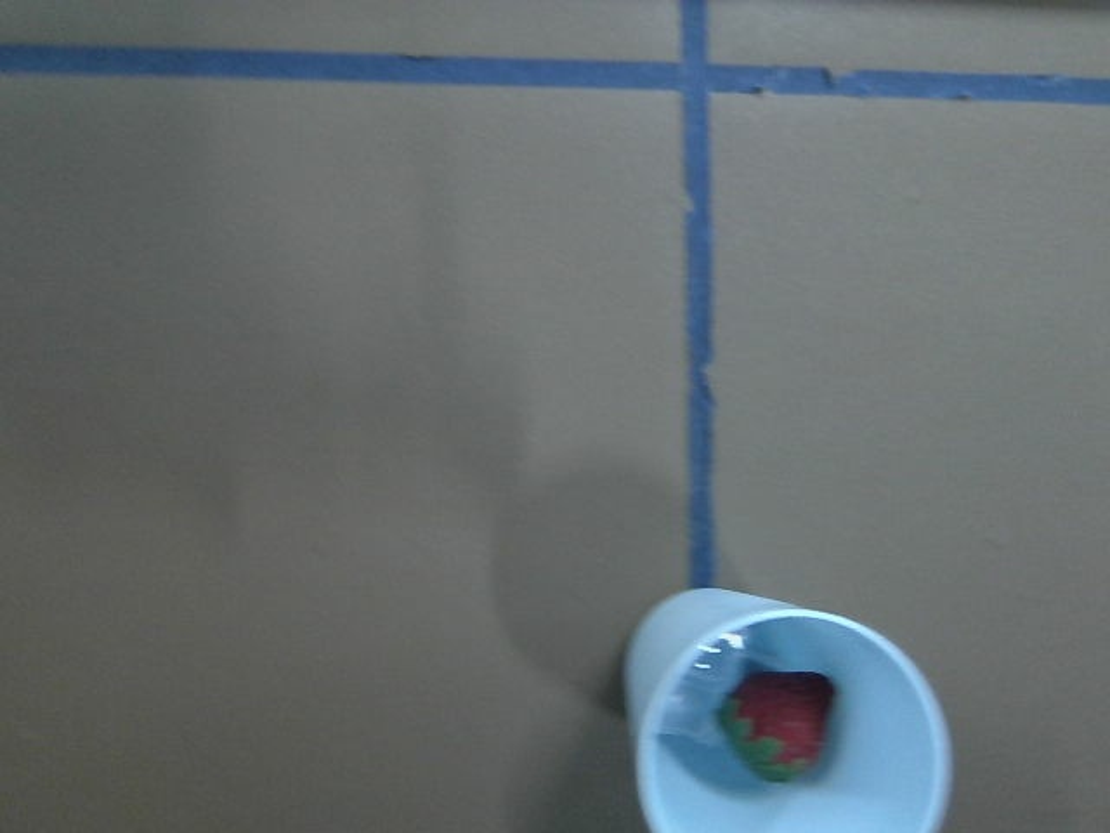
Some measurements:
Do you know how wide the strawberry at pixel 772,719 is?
About 1.3 inches.
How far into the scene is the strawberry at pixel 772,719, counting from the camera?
About 10.2 inches.
